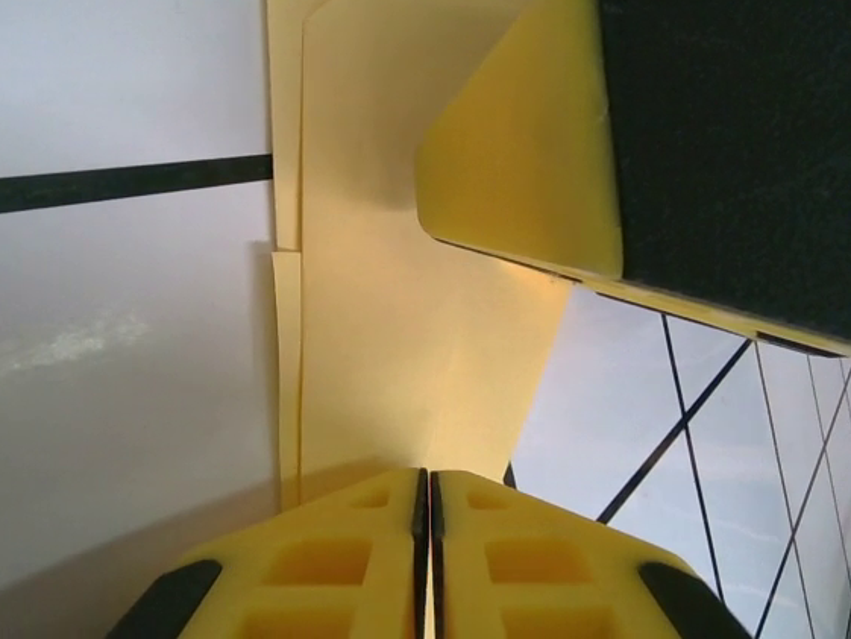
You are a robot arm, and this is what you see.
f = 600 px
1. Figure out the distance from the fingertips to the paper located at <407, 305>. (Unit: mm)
Approx. 35mm
